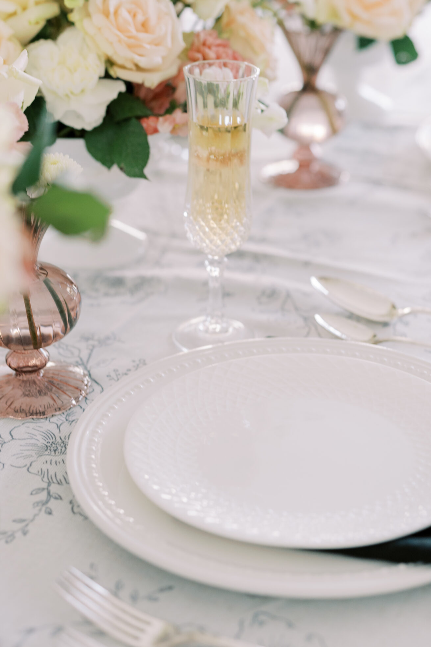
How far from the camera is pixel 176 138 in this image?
96cm

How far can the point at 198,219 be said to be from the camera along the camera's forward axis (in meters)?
0.80

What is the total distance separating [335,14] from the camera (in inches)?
45.8

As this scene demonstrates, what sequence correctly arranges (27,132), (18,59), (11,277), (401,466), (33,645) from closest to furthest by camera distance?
(11,277) < (33,645) < (401,466) < (18,59) < (27,132)

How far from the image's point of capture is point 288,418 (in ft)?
2.01

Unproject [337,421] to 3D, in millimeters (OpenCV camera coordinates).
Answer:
(100, 79, 606)

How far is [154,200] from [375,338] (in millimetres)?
536

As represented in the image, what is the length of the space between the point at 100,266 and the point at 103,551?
1.71 ft

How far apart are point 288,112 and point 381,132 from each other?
1.07 feet

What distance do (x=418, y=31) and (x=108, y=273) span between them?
2.50m

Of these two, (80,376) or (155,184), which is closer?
(80,376)

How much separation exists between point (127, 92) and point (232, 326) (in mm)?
308

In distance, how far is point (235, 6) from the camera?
949 millimetres

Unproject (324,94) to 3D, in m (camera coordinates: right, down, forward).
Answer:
(0.18, -0.39, 1.23)

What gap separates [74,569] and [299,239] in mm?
682

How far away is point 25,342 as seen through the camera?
679mm

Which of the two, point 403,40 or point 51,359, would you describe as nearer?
point 51,359

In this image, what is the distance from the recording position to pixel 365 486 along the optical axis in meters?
0.53

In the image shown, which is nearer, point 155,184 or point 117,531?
point 117,531

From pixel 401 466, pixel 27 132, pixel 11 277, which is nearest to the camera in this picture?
pixel 11 277

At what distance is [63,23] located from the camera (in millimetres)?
867

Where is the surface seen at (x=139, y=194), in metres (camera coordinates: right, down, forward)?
(-0.13, -0.21, 1.22)

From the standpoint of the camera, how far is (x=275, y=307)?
89 centimetres
